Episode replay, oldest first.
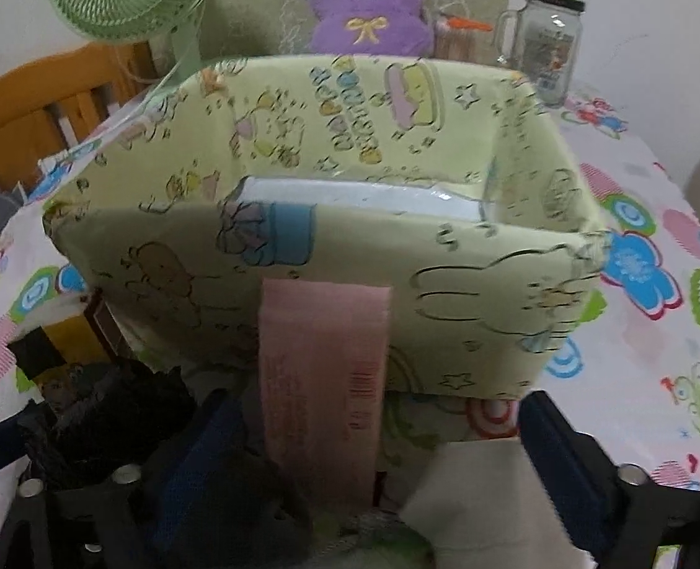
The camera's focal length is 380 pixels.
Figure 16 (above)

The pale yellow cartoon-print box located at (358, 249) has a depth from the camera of 9.6 cm.
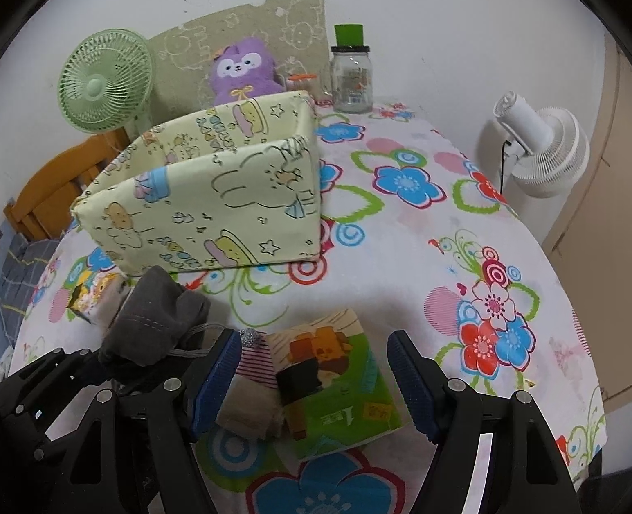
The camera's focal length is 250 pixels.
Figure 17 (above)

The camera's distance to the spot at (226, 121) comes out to 23.3 cm.
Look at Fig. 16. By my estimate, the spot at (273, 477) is 11.5 cm from the camera.
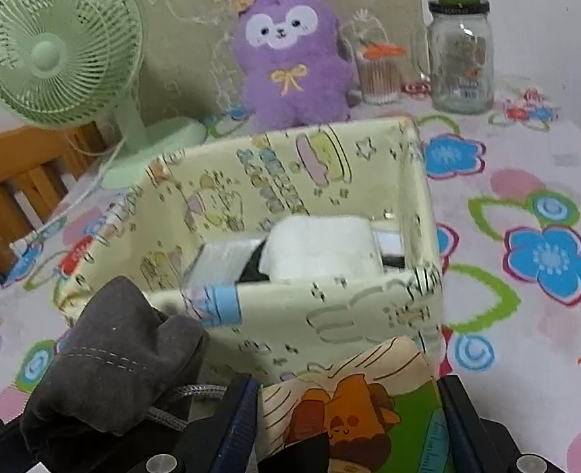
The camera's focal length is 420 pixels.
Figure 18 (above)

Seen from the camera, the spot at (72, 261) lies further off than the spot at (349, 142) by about 14.5 cm.
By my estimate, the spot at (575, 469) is 15.0 cm from the camera.
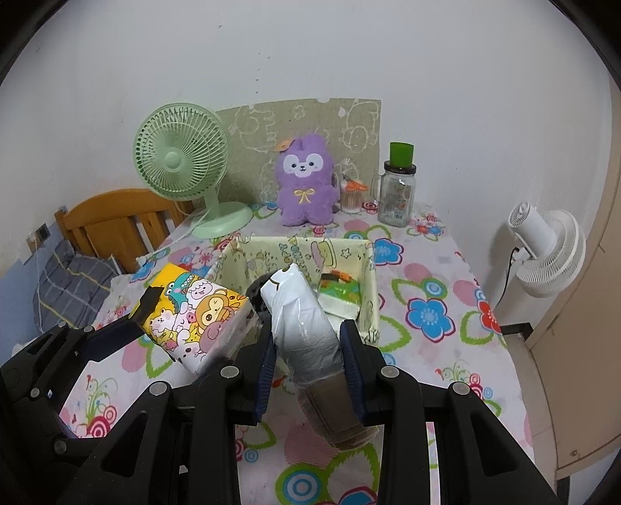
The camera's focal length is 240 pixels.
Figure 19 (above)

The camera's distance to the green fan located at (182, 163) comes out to 37.9 cm.
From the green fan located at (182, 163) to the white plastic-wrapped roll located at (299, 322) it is 42.1 cm.
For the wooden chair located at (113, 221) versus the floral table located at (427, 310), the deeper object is the wooden chair.
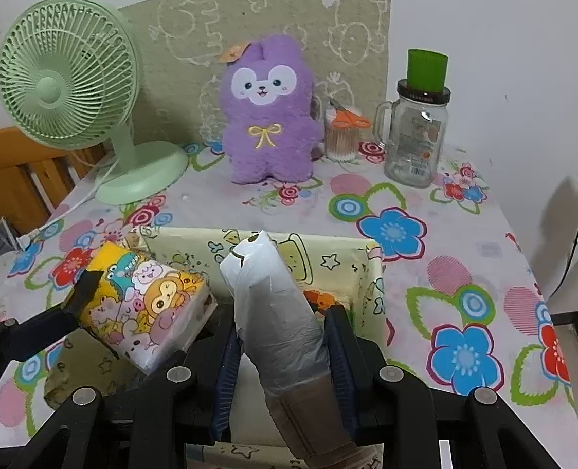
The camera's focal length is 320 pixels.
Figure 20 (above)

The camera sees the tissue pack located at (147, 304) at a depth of 13.2 cm.
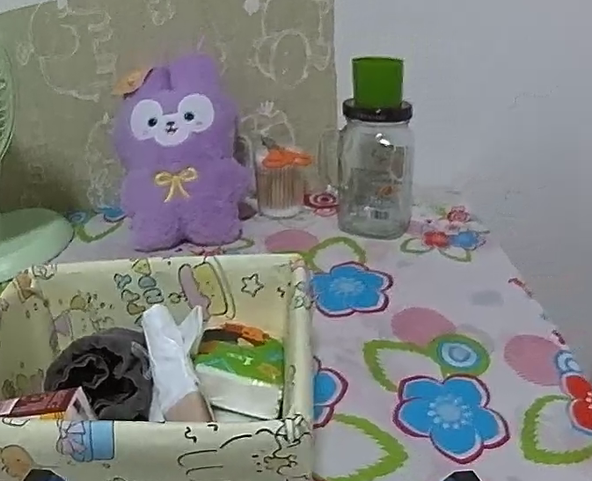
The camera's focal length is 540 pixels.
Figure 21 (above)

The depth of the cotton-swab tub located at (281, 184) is 61.0 cm.
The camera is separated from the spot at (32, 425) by 20.9 cm.
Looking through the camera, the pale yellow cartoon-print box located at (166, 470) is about 21.8 cm away.
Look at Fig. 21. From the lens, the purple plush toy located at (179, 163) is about 54.9 cm away.
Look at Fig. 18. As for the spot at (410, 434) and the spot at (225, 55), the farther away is the spot at (225, 55).
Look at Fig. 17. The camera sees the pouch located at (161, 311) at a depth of 11.1 cm.
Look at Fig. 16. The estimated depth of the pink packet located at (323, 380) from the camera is 11.3 cm.
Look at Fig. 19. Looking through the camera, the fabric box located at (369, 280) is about 25.5 cm away.
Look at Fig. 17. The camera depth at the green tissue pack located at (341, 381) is 10.9 cm.
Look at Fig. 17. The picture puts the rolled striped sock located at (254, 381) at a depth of 13.6 cm.
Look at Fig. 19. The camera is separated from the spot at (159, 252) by 50.3 cm.
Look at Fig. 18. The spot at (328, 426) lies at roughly 9.8 cm from the camera.
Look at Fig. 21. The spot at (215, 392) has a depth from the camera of 28.8 cm.
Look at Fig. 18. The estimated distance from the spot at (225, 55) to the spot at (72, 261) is 37.1 cm.
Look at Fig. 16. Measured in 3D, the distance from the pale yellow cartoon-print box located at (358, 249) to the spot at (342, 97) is 15.1 cm.
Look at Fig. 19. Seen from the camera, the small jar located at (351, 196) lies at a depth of 54.6 cm.
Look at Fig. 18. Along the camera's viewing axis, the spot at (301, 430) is 10.1 cm out.
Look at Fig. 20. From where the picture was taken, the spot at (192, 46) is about 43.7 cm away.
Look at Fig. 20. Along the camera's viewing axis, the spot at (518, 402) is 19.4 cm out.
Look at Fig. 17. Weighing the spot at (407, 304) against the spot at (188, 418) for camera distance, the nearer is the spot at (188, 418).
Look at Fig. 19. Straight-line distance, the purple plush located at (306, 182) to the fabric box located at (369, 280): 32.2 cm.
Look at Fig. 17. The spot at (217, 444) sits 11.0 cm from the camera.
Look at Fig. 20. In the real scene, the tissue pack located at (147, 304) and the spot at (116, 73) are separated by 29.8 cm, point to point.
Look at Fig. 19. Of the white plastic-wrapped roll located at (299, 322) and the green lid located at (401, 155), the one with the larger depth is the green lid.
